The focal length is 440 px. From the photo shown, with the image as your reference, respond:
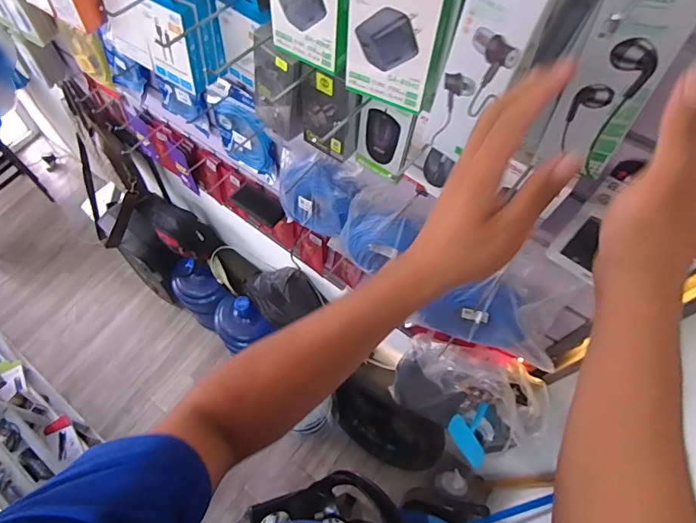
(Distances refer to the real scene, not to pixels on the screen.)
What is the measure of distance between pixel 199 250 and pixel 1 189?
4.237ft

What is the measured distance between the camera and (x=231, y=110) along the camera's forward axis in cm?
88.7

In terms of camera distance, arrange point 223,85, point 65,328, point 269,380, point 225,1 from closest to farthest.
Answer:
point 269,380 < point 225,1 < point 223,85 < point 65,328

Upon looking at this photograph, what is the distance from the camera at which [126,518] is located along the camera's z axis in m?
0.23

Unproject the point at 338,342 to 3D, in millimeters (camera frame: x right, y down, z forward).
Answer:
(-10, 70, 373)

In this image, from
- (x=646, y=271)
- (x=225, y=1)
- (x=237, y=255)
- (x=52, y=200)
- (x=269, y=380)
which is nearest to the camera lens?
(x=646, y=271)

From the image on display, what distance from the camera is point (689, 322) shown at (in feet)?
2.69

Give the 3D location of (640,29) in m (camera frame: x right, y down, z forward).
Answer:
(0.209, -0.168, 0.365)

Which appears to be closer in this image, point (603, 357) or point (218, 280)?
point (603, 357)

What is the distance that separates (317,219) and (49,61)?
3.249ft

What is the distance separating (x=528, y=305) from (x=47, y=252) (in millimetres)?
2282

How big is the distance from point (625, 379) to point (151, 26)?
73.4 centimetres

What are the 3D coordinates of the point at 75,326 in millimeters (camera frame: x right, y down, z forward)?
(-1311, 313, 1932)

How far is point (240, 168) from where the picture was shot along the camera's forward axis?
3.538 ft

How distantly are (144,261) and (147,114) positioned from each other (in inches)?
26.51

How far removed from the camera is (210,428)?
14.44 inches

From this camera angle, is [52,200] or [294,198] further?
[52,200]

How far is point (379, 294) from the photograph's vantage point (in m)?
0.37

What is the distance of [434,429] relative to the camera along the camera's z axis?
153.1 centimetres

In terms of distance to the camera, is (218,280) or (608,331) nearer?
(608,331)

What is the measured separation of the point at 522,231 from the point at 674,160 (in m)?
0.09

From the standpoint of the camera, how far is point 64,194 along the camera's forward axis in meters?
2.16

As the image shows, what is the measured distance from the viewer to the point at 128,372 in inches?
66.47
